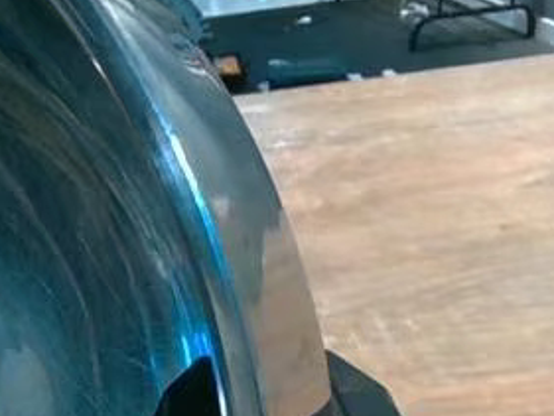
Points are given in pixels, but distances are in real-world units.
Distance of the spot at (346,123) relative to the spot at (340,277)?
211 mm
Check whether the distance from the camera to the spot at (18,290) is below 80 mm.
no
Does the spot at (377,253) appear deeper in the image than the spot at (535,105)?
no
So how much further back is the spot at (340,277) than the spot at (103,32), then?
329 mm
Is the distance from the camera to the spot at (219,105) smaller than the distance from the camera to the spot at (346,123)?
yes
Work out how far the spot at (219,105) is from the spot at (535,105).
562 mm
